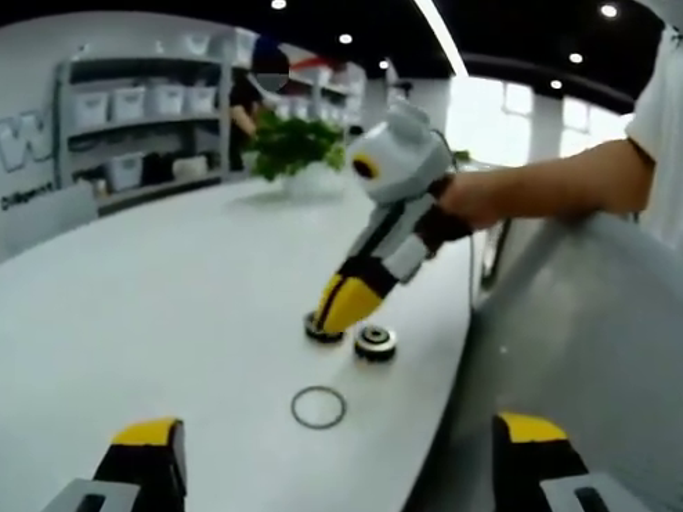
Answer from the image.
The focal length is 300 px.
After rotating the image 360 degrees, does the ceiling light strip appear to the left of the potted plant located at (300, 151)? -> no
Would shifting the ceiling light strip to the right, in the camera's view, reduce its clearance from the potted plant? -> no
Applying a synthetic depth-of-field filter focused right near the lens, which would lose more detail, the potted plant or the ceiling light strip? -> the ceiling light strip
Suppose scene points in front of the lens get negative z values. Which object's z is the minimum of the two, the potted plant or the ceiling light strip? -> the ceiling light strip
